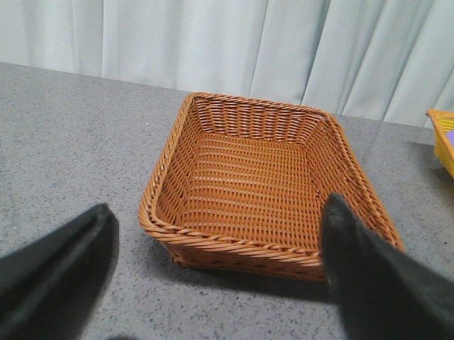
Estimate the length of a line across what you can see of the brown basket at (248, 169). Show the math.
Physical span ≈ 24.3 cm
Opposite edges: (152, 175), (378, 199)
Span in pixels = √((378 − 152)² + (199 − 175)²) = 227 px
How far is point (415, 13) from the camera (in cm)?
67.5
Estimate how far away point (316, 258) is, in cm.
28.8
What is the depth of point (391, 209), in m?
0.482
